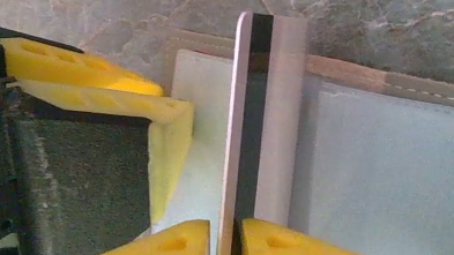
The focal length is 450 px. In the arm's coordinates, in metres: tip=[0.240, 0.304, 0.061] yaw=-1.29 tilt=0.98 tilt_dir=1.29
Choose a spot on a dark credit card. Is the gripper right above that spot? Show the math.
Dark credit card: pixel (244, 98)
Spot straight below the gripper: (356, 200)
Gap right in the image ≈ -0.003 m
Gap up in the image ≈ 0.029 m
Image right, in the arm's axes = (cos(yaw), sin(yaw)) = (cos(-1.29), sin(-1.29)) = (0.277, -0.961)
Image up, in the arm's axes = (-sin(yaw), cos(yaw)) = (0.961, 0.277)
Move = gap right × image right + gap up × image up = -0.003 × (0.277, -0.961) + 0.029 × (0.961, 0.277) = (0.027, 0.011) m
Target = tip + move = (0.240, 0.304) + (0.027, 0.011) = (0.267, 0.315) m
Distance to move = √(0.027² + 0.011²) = 0.029 m
Lined up (within 0.02 m)? 0.029 ≥ 0.02, so no
